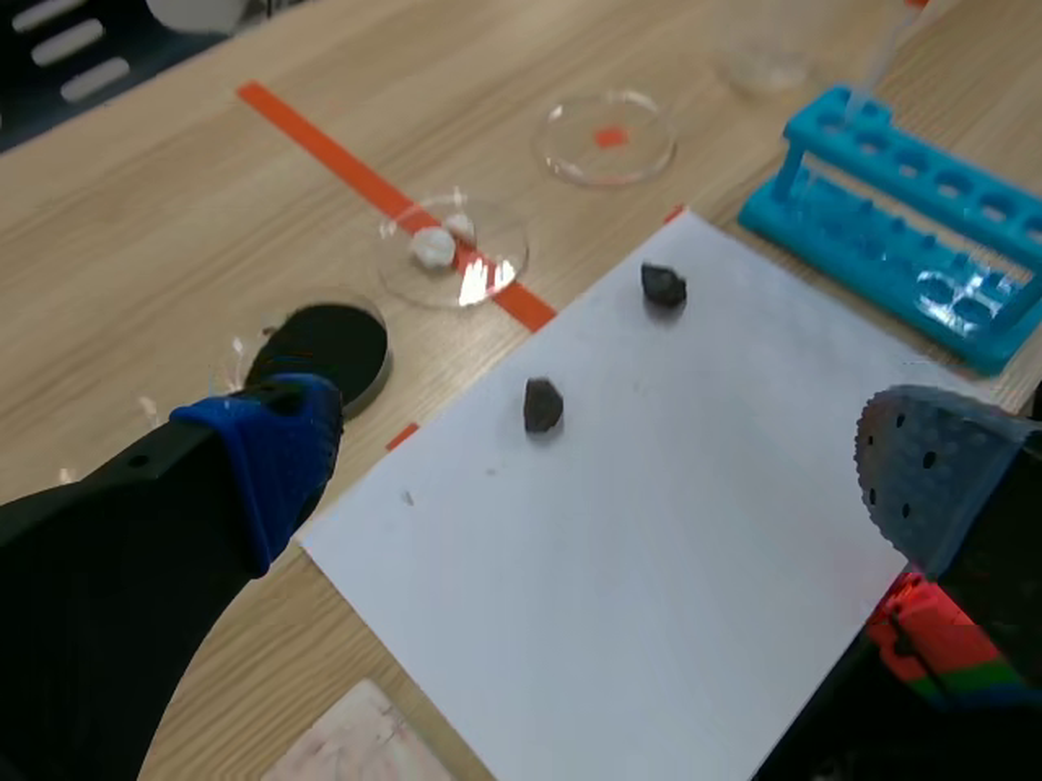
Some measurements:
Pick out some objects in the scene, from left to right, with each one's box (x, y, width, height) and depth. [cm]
1. white paper sheet: [304, 215, 681, 566], 29.7 cm
2. clear plastic cup: [374, 187, 155, 122], 37.7 cm
3. white stone: [410, 228, 46, 42], 37.0 cm
4. white stone: [443, 212, 32, 34], 38.2 cm
5. dark gray rock: [524, 377, 39, 56], 31.8 cm
6. clear plastic cup: [534, 89, 143, 98], 43.3 cm
7. dark gray rock: [641, 264, 46, 45], 35.2 cm
8. clear plastic cup: [716, 0, 132, 93], 42.9 cm
9. blue test tube rack: [739, 86, 303, 288], 33.4 cm

